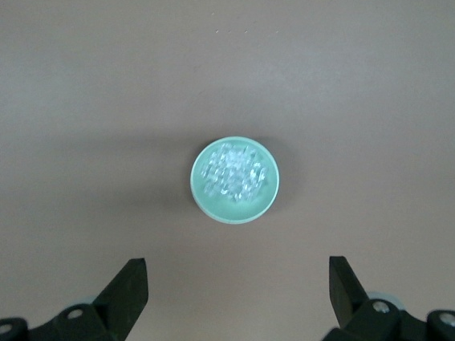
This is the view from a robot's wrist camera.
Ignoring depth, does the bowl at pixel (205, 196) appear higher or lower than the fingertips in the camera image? higher
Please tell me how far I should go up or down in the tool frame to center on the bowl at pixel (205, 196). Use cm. down 5.3
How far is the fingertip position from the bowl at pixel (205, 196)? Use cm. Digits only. 33.8
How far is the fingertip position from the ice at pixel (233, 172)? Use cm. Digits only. 33.7
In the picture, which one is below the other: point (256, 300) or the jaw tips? point (256, 300)
